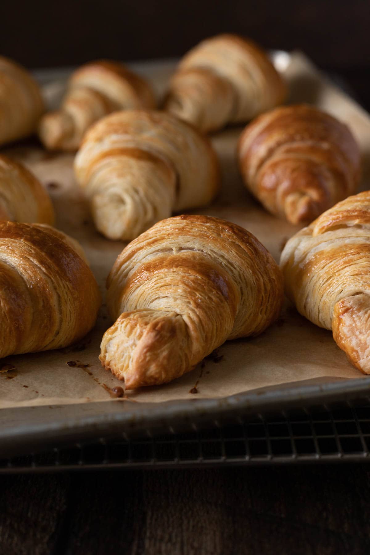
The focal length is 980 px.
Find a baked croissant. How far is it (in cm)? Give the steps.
Position in the image: (186, 297)
Endpoints: (101, 360), (259, 244)
Span in the image = √((259 − 101)² + (360 − 244)²) = 196 px
Physical span ≈ 9.5 cm
Distance = focal length × physical span ÷ span in the image = 980 × 9.5 ÷ 196 = 47.5 cm
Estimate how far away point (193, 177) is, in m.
0.599
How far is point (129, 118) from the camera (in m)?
0.603
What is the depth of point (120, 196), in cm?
57.8
